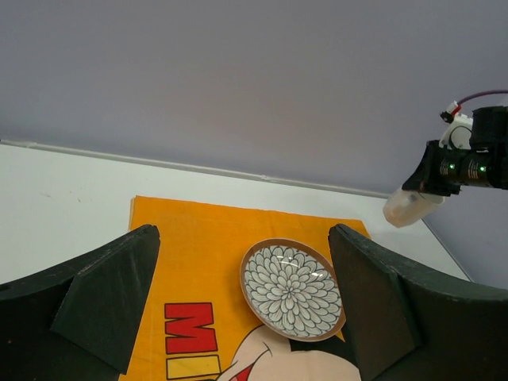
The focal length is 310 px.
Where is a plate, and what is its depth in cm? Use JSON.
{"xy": [288, 281], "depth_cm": 57.6}
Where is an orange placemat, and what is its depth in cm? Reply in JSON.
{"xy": [198, 317], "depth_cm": 47.3}
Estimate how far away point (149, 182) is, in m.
0.665
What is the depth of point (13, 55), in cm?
54.2
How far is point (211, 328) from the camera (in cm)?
46.9
